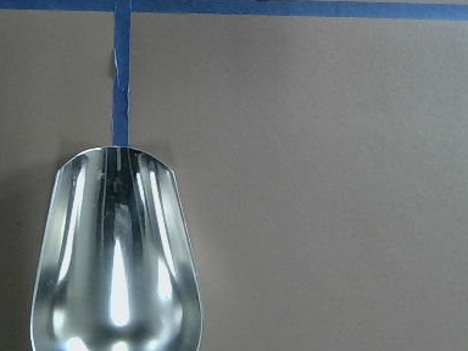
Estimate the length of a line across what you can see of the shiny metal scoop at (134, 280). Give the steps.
True span ≈ 9.2 cm
Opposite edges: (37, 280), (196, 280)
Span in pixels = 196 - 37 = 159 px
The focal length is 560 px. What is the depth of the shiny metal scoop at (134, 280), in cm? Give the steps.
Depth = focal length × true span / span in pixels = 560 × 9.2 / 159 = 32.4 cm
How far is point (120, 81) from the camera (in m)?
0.350
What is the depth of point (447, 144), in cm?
36.3
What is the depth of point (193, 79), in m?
0.352
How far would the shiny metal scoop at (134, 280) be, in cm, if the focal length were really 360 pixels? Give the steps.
Depth = focal length × true span / span in pixels = 360 × 9.2 / 159 = 20.8 cm
